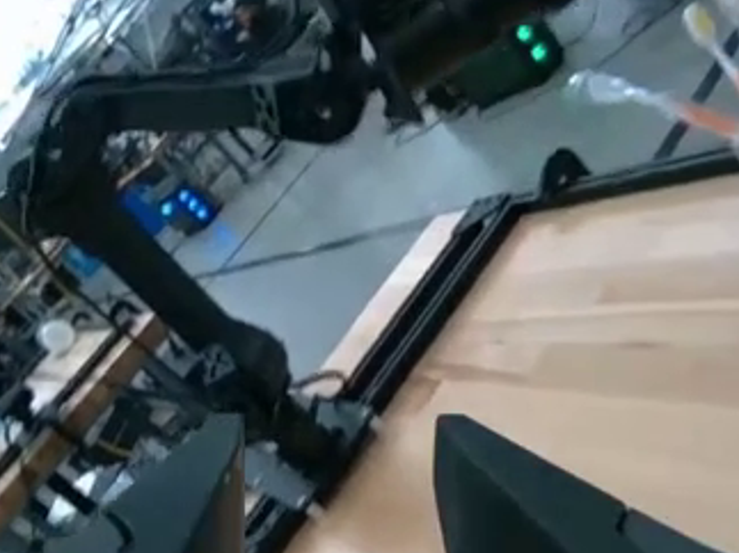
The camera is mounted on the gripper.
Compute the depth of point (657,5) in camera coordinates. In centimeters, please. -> Depth: 347.1 centimeters.
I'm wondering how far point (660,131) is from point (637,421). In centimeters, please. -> About 239.1 centimeters, straight-line.
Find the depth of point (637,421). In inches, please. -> The depth is 21.1 inches.
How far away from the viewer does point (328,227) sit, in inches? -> 176.5 inches.
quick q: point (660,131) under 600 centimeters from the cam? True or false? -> true
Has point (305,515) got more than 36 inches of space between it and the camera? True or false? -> false
